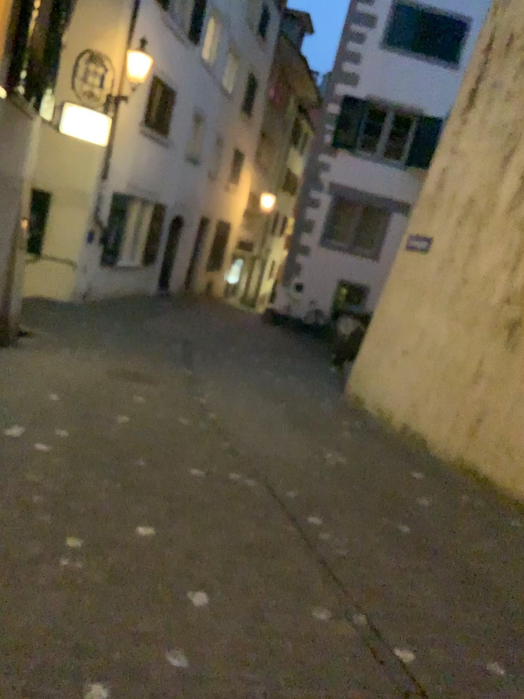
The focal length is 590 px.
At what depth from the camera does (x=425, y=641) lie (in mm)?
2725

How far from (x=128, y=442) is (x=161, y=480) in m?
0.77

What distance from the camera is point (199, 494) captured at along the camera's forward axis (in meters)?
3.95

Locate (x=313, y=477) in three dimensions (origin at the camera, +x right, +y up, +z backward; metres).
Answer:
(0.44, -1.15, -4.97)

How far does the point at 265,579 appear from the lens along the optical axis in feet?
9.70

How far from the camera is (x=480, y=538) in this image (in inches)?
169

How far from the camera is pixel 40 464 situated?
3.69 metres

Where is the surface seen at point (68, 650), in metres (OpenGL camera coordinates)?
(-0.67, -1.07, -2.05)

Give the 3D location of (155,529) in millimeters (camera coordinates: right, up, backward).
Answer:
(-572, -1018, -3197)

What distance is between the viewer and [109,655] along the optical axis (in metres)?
2.08

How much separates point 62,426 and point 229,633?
267cm

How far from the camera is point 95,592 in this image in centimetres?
244

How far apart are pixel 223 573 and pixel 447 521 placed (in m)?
2.28

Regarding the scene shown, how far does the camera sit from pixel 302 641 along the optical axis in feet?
8.14

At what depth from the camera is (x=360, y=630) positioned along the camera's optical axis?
106 inches
